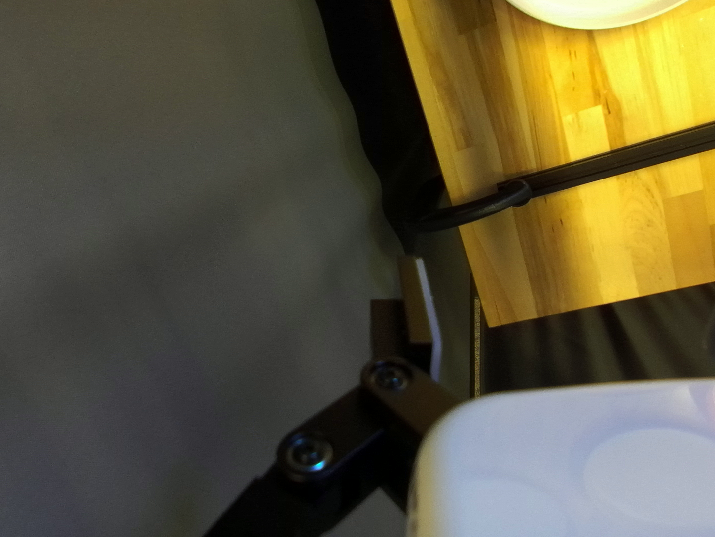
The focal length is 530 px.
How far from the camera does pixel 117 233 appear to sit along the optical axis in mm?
267

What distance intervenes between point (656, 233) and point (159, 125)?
1.425 ft

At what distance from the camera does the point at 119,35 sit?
11.56 inches

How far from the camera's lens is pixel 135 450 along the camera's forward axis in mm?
250

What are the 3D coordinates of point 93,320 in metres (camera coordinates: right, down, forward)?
(-0.123, 0.024, 0.246)

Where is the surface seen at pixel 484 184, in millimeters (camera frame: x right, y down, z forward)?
(116, -77, 488)

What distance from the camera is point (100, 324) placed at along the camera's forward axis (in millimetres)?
249

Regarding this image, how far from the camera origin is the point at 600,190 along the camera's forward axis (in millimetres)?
483

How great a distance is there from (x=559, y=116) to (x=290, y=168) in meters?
0.236

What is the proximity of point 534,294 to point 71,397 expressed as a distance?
0.425m

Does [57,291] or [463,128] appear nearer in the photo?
[57,291]

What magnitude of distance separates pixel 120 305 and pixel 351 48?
31.5cm

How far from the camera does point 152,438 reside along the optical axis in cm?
25.9

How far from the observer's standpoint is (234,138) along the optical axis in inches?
14.05

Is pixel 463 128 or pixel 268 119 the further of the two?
pixel 463 128

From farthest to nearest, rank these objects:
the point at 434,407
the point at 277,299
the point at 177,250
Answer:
the point at 277,299
the point at 177,250
the point at 434,407

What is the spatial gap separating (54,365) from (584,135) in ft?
1.406

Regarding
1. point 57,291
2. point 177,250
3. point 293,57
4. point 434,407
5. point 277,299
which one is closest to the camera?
point 434,407

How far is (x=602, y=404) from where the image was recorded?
77mm

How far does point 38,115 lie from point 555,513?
268mm

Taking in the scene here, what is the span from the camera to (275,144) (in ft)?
1.291

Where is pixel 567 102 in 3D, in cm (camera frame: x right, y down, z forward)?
(17.7, -14.0, 45.1)

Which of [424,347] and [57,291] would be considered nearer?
[424,347]
